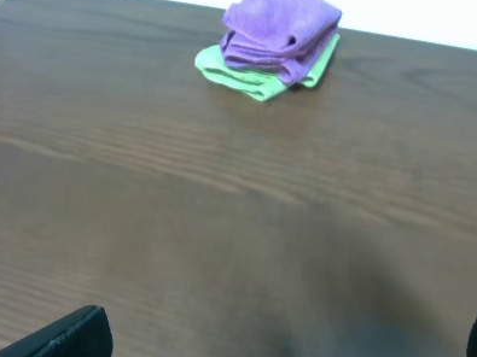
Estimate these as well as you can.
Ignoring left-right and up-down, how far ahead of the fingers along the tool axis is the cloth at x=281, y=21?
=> Still 0.402 metres.
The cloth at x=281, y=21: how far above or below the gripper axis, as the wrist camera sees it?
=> Nudge it 0.049 metres up.
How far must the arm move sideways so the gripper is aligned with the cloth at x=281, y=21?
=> Should be 0.006 metres to the left.
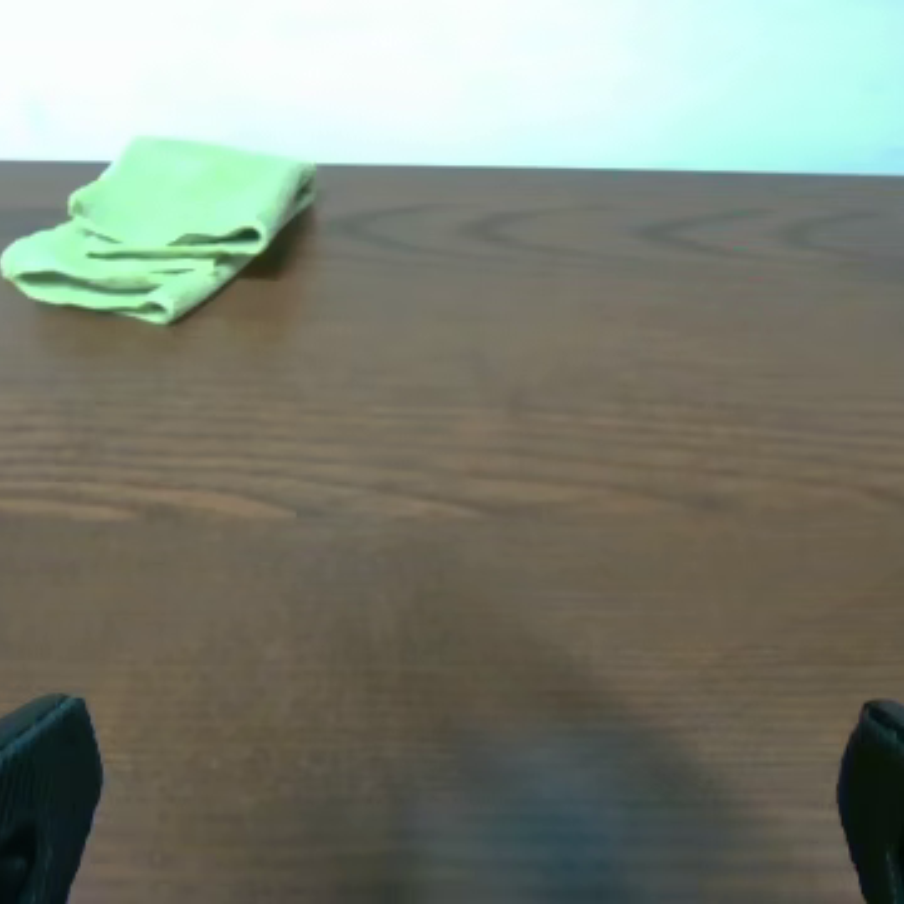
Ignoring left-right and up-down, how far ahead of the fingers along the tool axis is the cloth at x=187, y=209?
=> Still 0.396 metres.
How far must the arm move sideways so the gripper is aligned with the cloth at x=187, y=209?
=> Should be 0.154 metres to the left.
